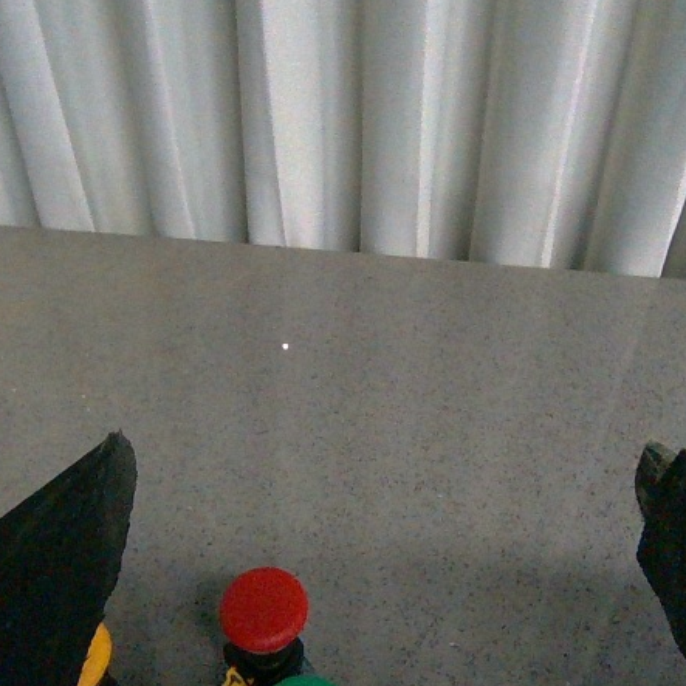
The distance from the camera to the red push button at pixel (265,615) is 259 mm.
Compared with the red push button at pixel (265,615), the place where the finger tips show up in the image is higher.
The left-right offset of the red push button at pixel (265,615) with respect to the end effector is 34 mm left.
